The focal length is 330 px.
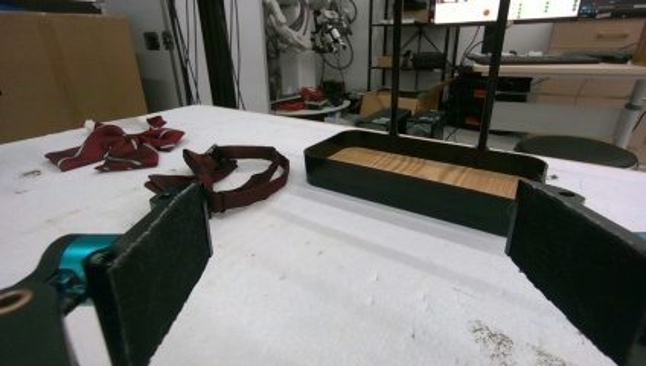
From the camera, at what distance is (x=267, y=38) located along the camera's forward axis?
9.287ft

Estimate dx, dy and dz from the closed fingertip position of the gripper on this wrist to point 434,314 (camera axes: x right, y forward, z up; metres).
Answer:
(0.049, 0.058, -0.062)

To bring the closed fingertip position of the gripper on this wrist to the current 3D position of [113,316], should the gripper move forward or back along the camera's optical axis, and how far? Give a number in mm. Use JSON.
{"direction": "back", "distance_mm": 54}

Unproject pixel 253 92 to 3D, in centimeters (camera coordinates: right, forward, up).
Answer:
(-54.6, 260.9, 70.9)

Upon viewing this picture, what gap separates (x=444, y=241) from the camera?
0.748 feet

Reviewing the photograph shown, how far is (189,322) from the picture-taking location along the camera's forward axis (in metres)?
0.17

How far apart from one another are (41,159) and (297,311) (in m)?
0.42

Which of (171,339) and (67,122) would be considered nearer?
(171,339)

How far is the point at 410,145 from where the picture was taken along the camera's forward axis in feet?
1.16

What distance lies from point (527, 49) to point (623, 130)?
96.8 centimetres

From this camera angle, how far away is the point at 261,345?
0.16m

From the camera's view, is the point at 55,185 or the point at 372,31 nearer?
the point at 55,185

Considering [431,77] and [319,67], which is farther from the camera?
[319,67]

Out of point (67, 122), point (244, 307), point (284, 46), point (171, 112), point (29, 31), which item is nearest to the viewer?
point (244, 307)

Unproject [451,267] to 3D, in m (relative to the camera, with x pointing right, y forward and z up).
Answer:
(0.079, 0.204, -0.053)

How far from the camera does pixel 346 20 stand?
120.63 inches

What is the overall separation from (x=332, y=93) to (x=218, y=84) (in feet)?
5.84

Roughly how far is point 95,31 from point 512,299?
2087 mm

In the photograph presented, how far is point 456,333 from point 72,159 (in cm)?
43.0

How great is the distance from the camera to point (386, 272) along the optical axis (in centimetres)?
20.2

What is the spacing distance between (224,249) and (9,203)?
0.23 meters

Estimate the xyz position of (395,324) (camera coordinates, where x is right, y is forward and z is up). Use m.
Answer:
(0.036, 0.166, -0.071)

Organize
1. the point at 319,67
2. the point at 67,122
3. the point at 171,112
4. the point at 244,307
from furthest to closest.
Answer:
the point at 319,67
the point at 67,122
the point at 171,112
the point at 244,307

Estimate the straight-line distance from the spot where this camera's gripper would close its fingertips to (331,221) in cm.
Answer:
14.5

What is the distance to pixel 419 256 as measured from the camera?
214 mm

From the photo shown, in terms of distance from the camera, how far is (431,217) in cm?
25.7

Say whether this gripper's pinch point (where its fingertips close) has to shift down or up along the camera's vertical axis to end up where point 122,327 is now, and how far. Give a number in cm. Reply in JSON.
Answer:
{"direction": "down", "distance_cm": 2.0}
